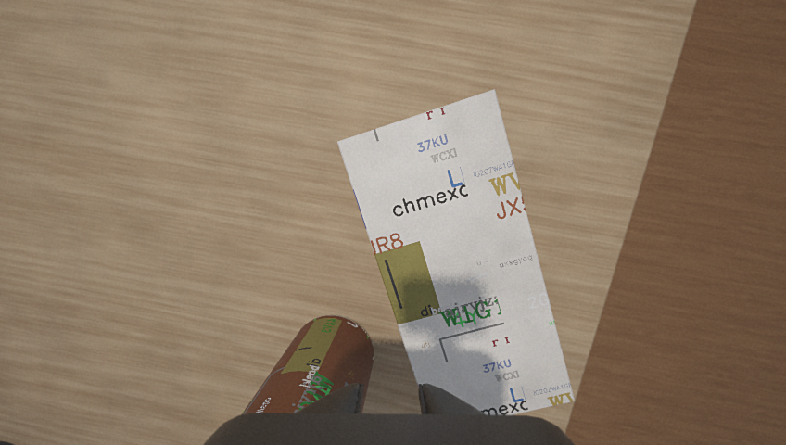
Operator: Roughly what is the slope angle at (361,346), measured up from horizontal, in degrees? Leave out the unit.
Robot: 90
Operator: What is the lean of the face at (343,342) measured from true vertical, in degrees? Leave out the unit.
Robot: 0
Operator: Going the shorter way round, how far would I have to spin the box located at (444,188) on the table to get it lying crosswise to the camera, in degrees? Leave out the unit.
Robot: 73
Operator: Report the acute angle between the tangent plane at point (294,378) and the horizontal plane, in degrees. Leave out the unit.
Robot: 90
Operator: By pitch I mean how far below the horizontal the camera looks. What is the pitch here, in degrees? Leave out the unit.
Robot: 79
